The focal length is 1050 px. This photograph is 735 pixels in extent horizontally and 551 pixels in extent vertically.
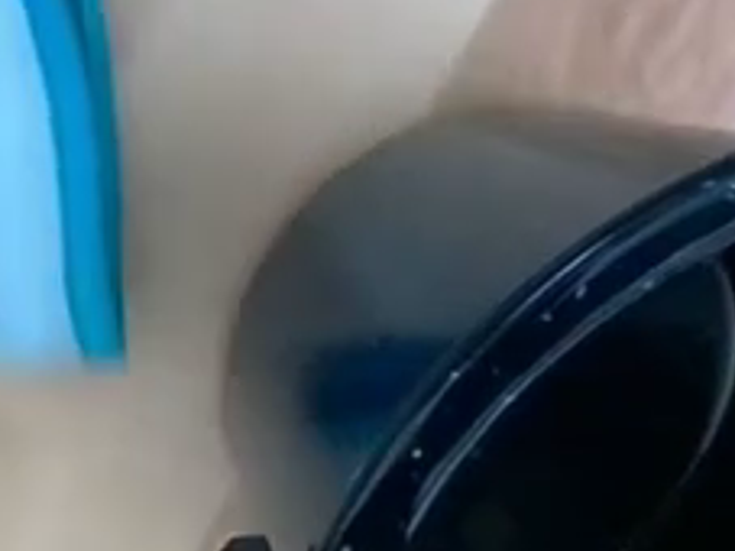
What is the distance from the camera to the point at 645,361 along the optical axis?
16.6 centimetres

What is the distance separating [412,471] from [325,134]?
0.09 meters

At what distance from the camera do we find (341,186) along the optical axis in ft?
0.52

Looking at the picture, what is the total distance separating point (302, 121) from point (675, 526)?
0.277 ft

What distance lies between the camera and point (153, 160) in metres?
0.15

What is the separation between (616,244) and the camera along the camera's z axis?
82 mm

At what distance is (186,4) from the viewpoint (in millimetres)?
152

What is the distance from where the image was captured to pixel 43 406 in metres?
0.15

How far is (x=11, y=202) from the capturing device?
12.5 centimetres

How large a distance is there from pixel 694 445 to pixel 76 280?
9.9 cm

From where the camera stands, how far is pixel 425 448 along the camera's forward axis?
3.15 inches

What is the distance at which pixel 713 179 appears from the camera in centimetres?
8.4

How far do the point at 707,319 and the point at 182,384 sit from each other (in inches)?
3.12

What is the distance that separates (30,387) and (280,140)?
52mm

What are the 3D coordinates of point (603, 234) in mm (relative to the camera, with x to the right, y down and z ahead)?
(17, -3, 83)

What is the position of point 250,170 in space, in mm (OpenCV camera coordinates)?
(-18, -15, 158)

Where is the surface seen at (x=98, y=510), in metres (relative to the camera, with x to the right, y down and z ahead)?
(-0.042, 0.037, 0.158)

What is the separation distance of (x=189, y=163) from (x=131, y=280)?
0.063 ft
